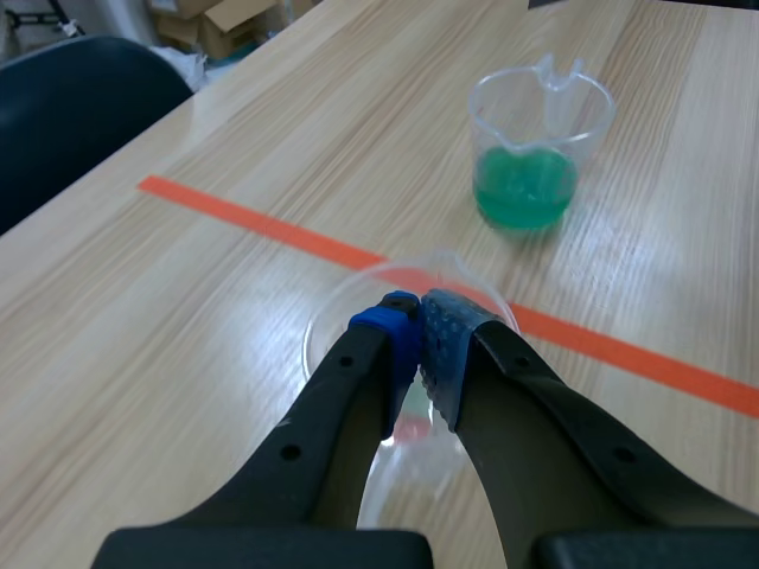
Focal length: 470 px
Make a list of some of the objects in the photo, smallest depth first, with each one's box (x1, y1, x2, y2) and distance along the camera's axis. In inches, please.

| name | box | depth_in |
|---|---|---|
| orange tape strip | [139, 175, 759, 418] | 10.4 |
| black chair | [0, 37, 192, 235] | 18.3 |
| cardboard box | [157, 0, 283, 59] | 78.1 |

